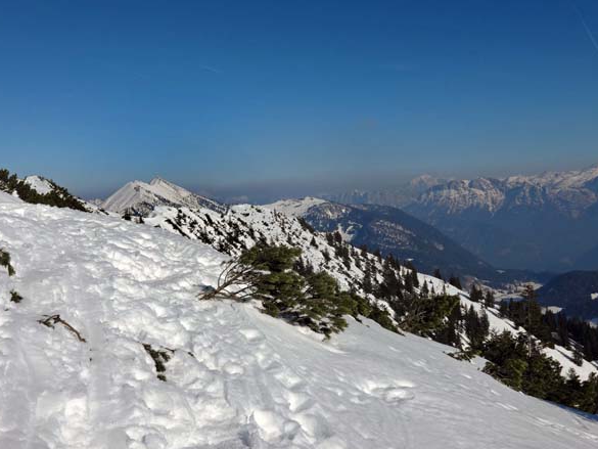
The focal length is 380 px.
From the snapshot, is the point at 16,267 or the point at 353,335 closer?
the point at 16,267

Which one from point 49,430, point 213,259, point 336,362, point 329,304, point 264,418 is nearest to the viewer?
point 49,430

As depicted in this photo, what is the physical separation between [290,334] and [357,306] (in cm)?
800

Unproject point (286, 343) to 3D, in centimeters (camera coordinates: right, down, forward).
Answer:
(-36, 330, 1047)

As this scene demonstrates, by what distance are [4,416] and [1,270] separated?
5113mm

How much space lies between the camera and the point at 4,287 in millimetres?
7840

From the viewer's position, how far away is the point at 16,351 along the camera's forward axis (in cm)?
608

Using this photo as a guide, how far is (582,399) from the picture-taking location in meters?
31.8

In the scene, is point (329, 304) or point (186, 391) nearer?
point (186, 391)

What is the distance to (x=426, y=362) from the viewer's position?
44.9 feet

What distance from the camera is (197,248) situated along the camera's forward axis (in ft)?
57.0

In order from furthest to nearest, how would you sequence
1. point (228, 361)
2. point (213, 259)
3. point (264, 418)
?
point (213, 259) > point (228, 361) > point (264, 418)

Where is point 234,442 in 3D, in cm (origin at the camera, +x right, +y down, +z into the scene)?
(-103, 345, 595)

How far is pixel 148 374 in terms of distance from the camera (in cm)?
685

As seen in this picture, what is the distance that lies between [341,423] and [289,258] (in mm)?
5899

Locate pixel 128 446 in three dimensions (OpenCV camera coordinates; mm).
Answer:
(-2392, 3107, 5178)

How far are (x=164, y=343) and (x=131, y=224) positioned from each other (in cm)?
1142

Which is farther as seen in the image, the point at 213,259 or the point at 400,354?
the point at 213,259

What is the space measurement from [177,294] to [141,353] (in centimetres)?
391

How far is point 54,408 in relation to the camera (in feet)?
17.6

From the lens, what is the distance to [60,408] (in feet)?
17.8

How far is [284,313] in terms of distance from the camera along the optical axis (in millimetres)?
13078

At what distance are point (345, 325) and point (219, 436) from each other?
7.45 meters
